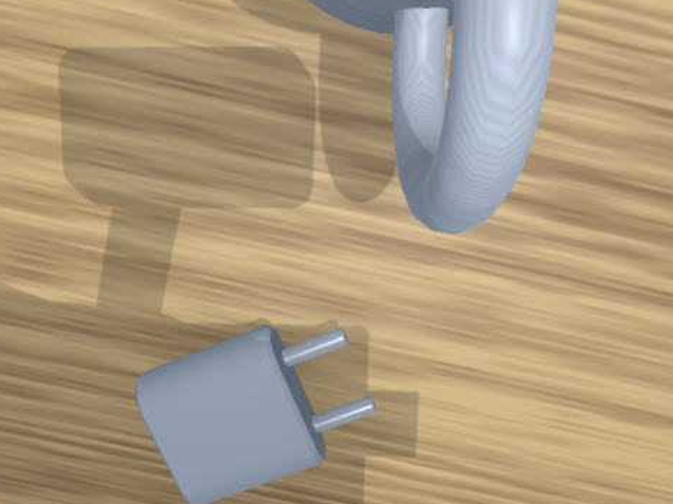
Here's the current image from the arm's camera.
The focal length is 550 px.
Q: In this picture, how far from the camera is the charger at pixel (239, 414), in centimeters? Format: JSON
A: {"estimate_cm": 12.8}
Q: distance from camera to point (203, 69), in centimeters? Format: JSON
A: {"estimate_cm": 12.8}
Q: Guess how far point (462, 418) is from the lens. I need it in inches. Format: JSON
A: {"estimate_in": 5.8}
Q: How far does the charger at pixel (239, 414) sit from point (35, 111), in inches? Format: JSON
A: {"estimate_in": 3.4}
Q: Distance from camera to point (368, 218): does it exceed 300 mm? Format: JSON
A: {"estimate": false}
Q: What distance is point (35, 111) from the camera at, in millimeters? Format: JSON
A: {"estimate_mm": 129}
